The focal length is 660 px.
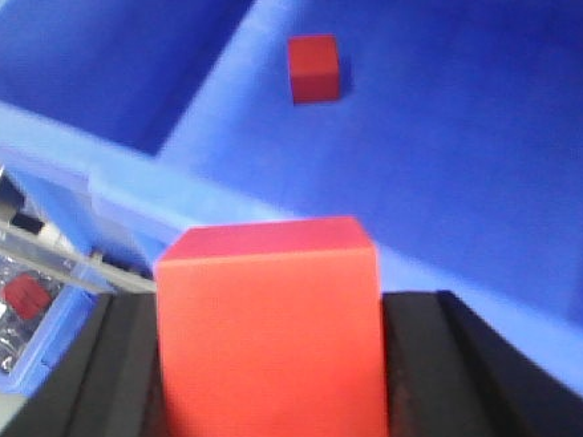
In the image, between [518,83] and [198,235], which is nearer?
[198,235]

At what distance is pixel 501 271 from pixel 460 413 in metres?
0.334

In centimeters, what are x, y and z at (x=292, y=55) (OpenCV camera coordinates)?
(0.1, -11.5, 45.5)

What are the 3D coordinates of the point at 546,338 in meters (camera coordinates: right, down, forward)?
(0.084, 0.039, 0.226)

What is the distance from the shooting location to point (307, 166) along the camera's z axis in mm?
451

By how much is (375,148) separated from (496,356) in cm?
37.1

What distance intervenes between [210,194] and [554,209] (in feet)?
0.857

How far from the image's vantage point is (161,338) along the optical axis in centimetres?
10.0

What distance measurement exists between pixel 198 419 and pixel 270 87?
1.331ft

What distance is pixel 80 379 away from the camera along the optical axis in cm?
9.2

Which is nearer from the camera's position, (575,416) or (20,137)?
(575,416)

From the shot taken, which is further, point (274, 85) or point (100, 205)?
point (274, 85)

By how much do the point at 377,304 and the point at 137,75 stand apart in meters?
0.372

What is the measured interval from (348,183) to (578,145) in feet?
0.509

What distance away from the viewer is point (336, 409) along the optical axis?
103 mm

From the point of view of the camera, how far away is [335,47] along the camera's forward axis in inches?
17.95

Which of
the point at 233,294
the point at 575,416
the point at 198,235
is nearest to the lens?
the point at 575,416

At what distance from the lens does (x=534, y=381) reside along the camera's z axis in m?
0.085

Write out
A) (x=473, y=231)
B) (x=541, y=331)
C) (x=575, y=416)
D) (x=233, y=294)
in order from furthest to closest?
(x=473, y=231)
(x=541, y=331)
(x=233, y=294)
(x=575, y=416)

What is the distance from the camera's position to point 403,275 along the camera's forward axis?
241 millimetres

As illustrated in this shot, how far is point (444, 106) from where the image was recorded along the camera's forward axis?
0.468 metres

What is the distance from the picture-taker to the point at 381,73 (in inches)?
19.19

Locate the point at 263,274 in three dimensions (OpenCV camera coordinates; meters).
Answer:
(-0.004, 0.008, 0.099)
